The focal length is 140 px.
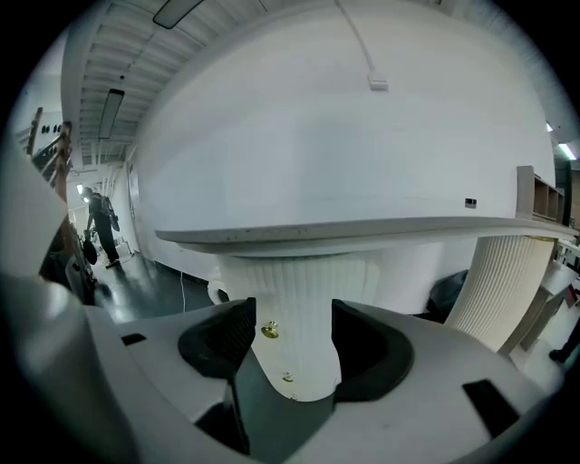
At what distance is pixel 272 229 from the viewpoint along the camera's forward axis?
0.060 meters

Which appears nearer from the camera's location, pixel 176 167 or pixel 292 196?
pixel 292 196

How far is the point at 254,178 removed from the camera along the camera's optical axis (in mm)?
729

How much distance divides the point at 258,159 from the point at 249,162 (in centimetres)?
6.2

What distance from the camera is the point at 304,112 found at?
0.548m

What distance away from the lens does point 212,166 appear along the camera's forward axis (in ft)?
2.673

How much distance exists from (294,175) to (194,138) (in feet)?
3.025

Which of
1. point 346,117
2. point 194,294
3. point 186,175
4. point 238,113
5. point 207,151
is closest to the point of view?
point 346,117

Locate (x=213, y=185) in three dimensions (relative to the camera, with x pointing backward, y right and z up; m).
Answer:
(-0.848, -0.540, 0.319)

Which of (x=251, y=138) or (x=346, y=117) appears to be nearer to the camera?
(x=346, y=117)

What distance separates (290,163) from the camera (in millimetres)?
640

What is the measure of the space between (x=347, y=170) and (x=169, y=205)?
5.252 ft

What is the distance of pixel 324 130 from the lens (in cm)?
54.5

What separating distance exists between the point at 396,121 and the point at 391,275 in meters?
0.732

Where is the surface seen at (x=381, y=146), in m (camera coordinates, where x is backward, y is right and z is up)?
(-0.479, 0.399, 0.374)

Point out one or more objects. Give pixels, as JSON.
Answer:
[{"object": "ribbed white column", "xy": [498, 291]}]

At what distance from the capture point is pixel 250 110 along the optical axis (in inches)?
24.85

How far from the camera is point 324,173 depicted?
0.597m
